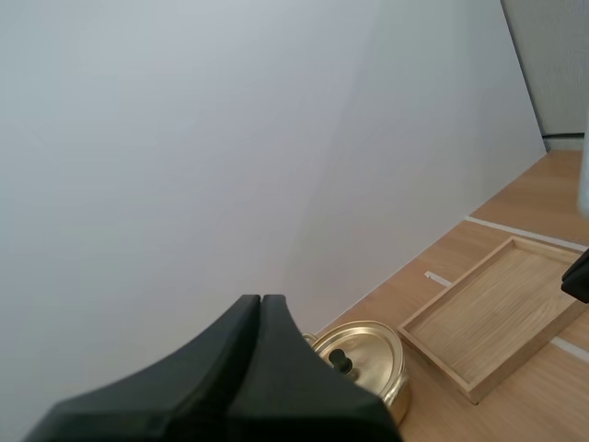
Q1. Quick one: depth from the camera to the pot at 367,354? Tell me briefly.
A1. It's roughly 0.499 meters from the lens.

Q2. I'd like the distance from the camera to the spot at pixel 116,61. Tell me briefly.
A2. Close to 0.497 meters.

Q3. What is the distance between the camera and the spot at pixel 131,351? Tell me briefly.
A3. The depth is 0.601 meters.

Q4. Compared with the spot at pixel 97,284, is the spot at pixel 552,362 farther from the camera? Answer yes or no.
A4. no

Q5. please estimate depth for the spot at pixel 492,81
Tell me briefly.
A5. It's roughly 0.720 meters from the lens.

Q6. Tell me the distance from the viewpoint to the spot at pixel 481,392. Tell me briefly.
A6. About 0.437 meters from the camera.

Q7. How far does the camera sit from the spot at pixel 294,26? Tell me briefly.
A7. Somewhere near 0.567 meters.

